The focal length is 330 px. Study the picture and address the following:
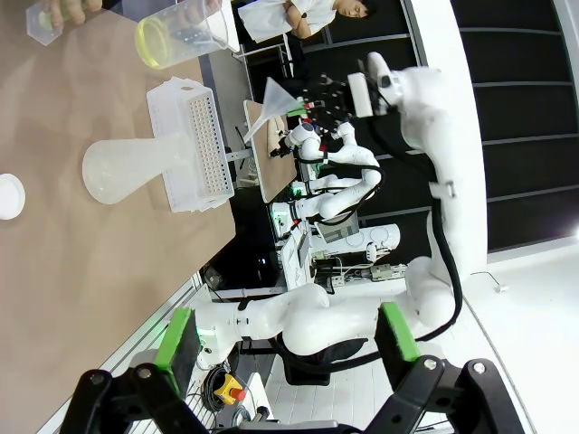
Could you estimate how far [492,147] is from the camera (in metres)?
4.239

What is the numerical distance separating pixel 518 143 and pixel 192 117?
5.163m

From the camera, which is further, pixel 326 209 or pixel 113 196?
pixel 326 209

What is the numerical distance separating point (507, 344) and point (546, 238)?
2762mm

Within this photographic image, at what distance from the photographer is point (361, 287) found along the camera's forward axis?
474.8cm

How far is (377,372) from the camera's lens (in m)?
3.090

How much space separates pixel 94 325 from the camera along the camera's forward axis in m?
0.400

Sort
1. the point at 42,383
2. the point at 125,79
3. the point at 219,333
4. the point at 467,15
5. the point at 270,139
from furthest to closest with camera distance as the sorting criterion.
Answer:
the point at 467,15 > the point at 270,139 > the point at 219,333 > the point at 125,79 > the point at 42,383

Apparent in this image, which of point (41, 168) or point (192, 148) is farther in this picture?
point (192, 148)

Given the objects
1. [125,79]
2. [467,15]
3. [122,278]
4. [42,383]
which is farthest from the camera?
[467,15]

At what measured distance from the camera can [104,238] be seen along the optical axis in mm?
458

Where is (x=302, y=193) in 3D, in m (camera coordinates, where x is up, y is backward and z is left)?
(0.237, -2.702, -0.113)

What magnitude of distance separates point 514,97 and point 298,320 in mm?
5159

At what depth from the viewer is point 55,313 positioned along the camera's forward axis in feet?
1.098

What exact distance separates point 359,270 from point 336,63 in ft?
10.589

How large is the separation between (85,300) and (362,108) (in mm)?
535

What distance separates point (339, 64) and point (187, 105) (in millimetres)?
4468

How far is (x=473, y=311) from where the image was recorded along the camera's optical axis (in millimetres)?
3634

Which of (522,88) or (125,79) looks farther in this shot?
(522,88)

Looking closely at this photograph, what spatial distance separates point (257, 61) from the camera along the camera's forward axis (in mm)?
4600

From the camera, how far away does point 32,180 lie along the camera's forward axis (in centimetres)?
32.6

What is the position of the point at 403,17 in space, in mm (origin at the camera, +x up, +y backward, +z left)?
(3133, -4100, -1756)

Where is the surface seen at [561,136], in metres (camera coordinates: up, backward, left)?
(1.416, -3.875, -4.457)
